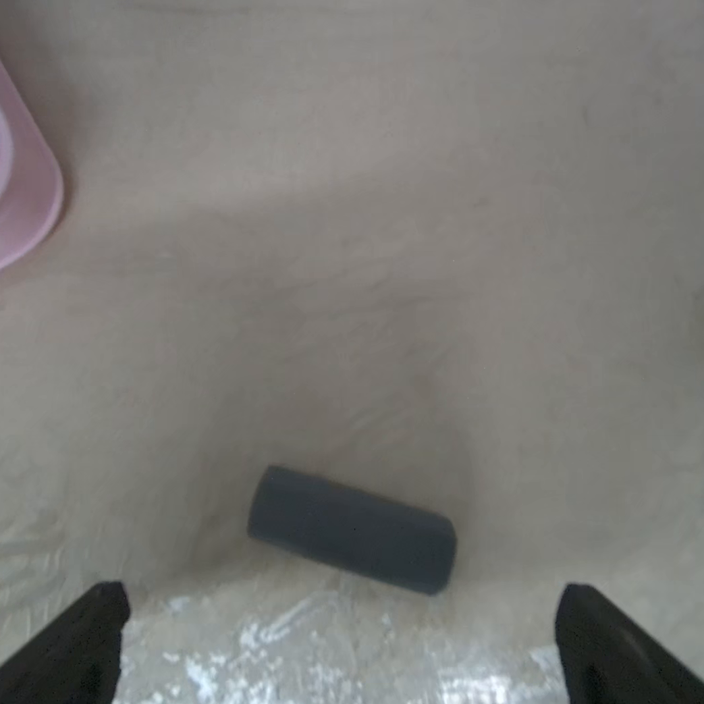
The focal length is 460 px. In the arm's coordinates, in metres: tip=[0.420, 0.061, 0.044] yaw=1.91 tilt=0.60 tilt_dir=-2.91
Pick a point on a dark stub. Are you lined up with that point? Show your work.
Dark stub: pixel (349, 539)
Where the gripper would land if lowered vertically: (338, 576)
Gap right in the picture ≈ 0.003 m
Gap up in the picture ≈ 0.009 m
Picture right, in the arm's axes = (cos(yaw), sin(yaw)) = (cos(1.91), sin(1.91)) = (-0.333, 0.943)
Picture up, in the arm's axes = (-sin(yaw), cos(yaw)) = (-0.943, -0.333)
Move = gap right · picture right + gap up · picture up = 0.003 · (-0.333, 0.943) + 0.009 · (-0.943, -0.333) = (-0.009, 0.000) m
New position = tip + move = (0.420, 0.061) + (-0.009, 0.000) = (0.411, 0.061) m
Distance to move = √((-0.009)² + 0.000²) = 0.009 m
Lined up (within 0.02 m)? 0.009 < 0.02, so yes
